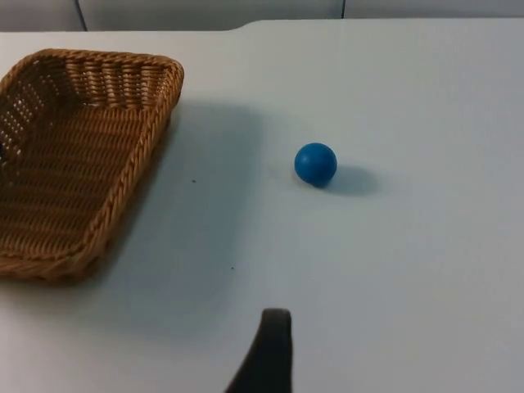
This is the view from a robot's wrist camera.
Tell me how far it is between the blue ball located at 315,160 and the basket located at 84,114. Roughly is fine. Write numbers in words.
Twenty-nine centimetres
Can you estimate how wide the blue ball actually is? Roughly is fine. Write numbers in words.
Four centimetres
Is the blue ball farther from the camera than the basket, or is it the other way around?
The basket
